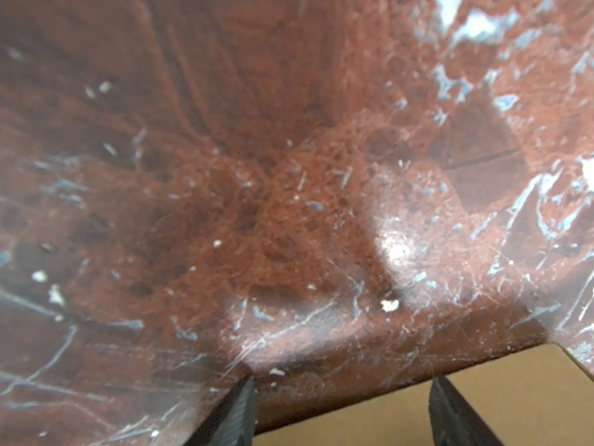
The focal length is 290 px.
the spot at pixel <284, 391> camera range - 4.0 inches.
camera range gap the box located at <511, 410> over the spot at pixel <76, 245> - 0.9 inches.
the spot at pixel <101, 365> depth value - 3.4 inches.
